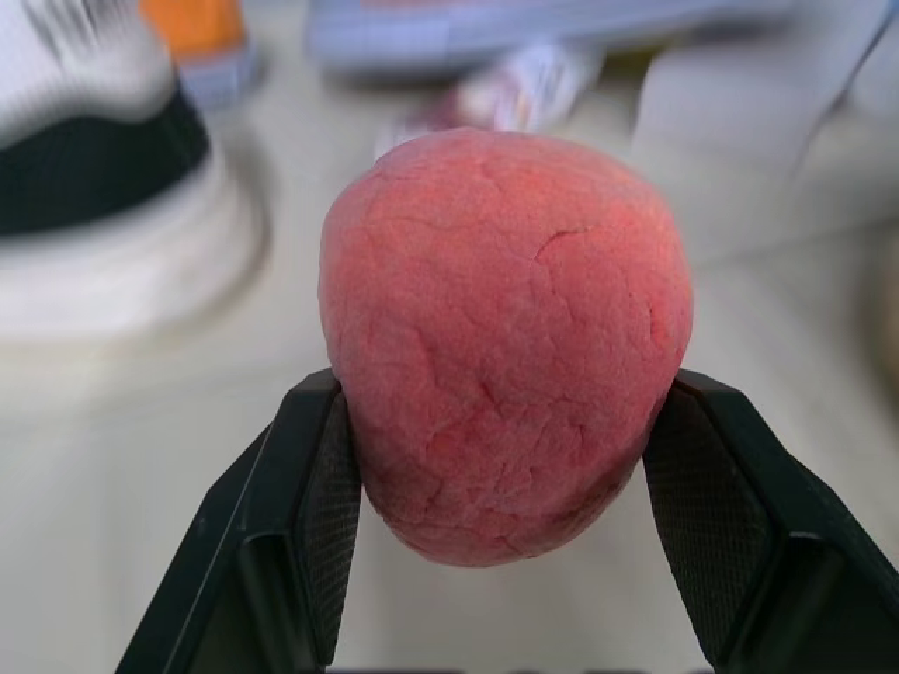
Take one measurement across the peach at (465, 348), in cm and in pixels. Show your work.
Actual size ≈ 5.2 cm
Edges: (342, 383), (691, 286)
Size in the image = sqrt((691 - 342)^2 + (383 - 286)^2) = 362 px
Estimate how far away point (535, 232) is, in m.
0.073
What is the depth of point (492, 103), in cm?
23.8
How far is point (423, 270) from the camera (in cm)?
7.2
